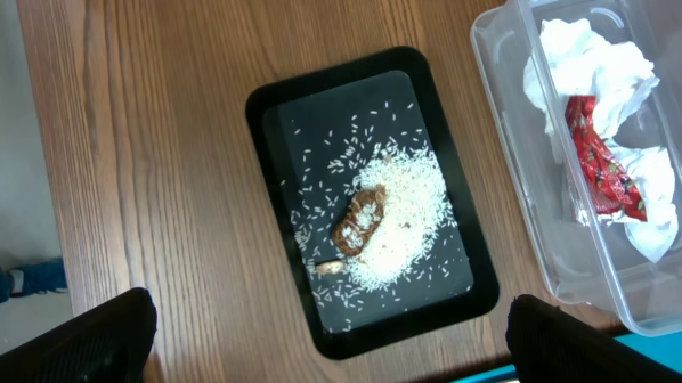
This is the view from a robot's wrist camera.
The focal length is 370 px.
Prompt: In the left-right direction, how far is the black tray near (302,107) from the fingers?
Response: Left: 33 millimeters

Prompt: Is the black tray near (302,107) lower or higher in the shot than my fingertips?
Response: Higher

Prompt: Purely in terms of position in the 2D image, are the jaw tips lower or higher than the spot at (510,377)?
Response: Higher

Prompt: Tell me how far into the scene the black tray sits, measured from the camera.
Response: 396 millimeters

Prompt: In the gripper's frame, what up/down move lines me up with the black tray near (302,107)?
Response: Down: 34 millimeters

